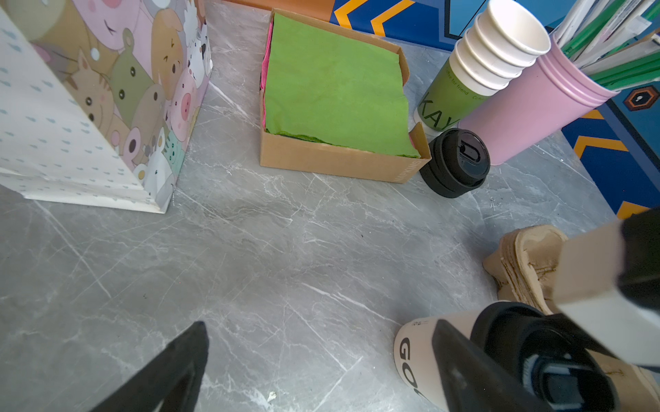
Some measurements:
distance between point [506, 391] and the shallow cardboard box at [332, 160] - 23 cm
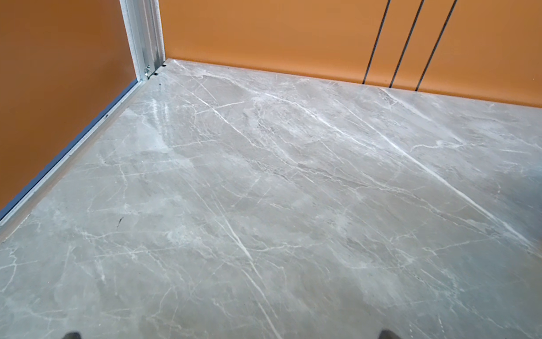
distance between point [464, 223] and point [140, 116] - 33 cm
